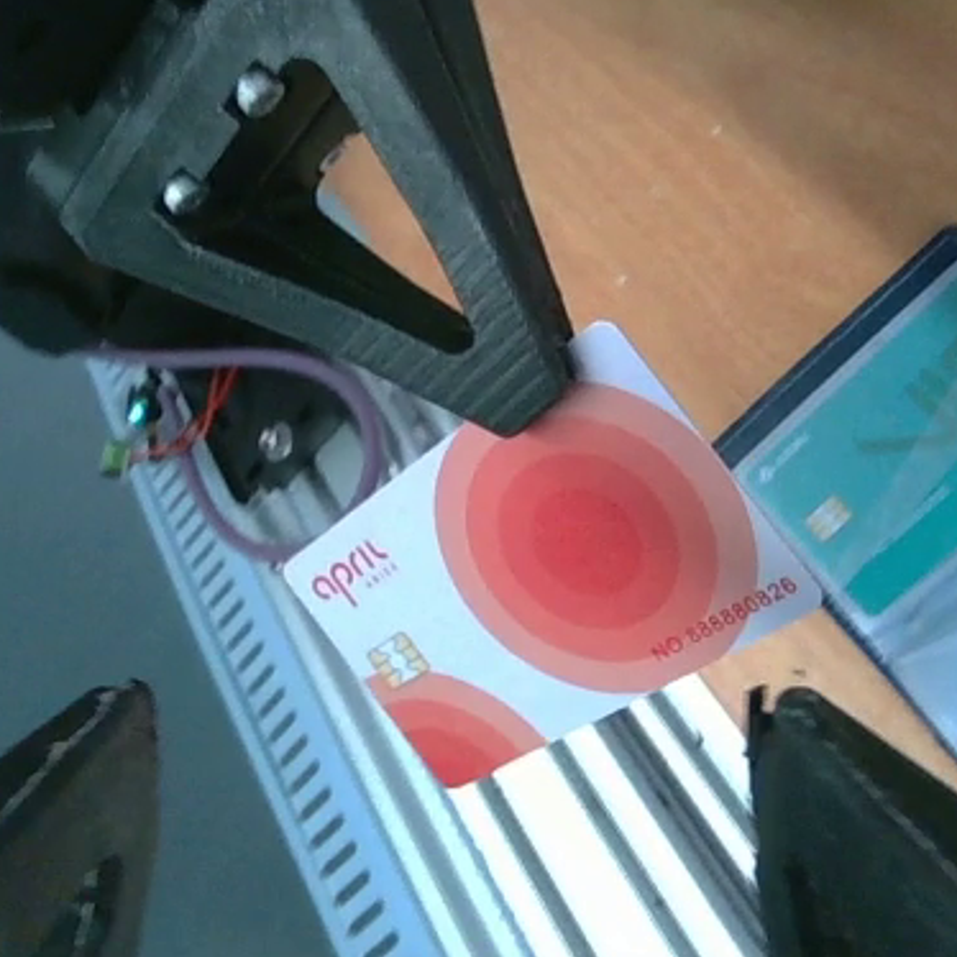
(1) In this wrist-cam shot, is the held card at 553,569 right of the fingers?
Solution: yes
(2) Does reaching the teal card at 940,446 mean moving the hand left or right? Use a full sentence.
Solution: The teal card at 940,446 lies to the gripper's right.
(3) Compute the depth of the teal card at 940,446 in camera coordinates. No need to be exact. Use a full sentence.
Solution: The range from the camera to the teal card at 940,446 is 0.27 m.
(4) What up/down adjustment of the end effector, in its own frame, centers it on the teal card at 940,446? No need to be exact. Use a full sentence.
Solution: The up/down offset of the teal card at 940,446 from the tool axis, in the tool frame, is 0.06 m down.
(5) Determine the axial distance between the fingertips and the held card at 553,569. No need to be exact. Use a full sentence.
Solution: The forward offset of the held card at 553,569 from the gripper's fingertips along the gripper's pointing direction is 0.06 m.
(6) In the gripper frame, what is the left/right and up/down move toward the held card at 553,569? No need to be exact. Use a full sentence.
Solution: In the gripper's own frame, pointing the fingers straight at the held card at 553,569 calls for a shift of 0.02 m right and 0.03 m down.
